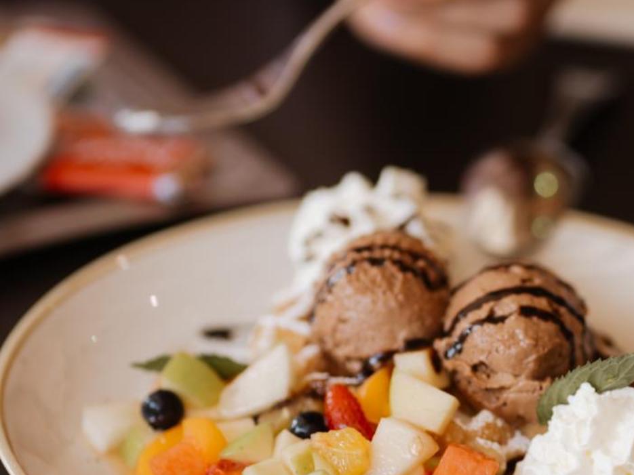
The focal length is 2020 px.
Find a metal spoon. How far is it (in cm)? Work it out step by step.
Location: (533, 171)
Opposite edges: (482, 249), (601, 71)
Size in the image = sqrt((601 - 482)**2 + (249 - 71)**2) = 214 px
True size ~ 8.4 cm
Distance = focal length * true size / size in the image = 2020 * 8.4 / 214 = 79.3 cm
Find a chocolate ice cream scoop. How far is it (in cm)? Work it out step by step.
Location: (513, 337)
Opposite edges: (464, 399), (559, 277)
Size in the image = sqrt((559 - 464)**2 + (399 - 277)**2) = 155 px
True size ~ 4.9 cm
Distance = focal length * true size / size in the image = 2020 * 4.9 / 155 = 63.9 cm
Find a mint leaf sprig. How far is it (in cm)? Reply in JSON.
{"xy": [596, 379], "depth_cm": 60.4}
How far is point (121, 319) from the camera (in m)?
0.677
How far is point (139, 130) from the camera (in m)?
0.833
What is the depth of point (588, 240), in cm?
72.5
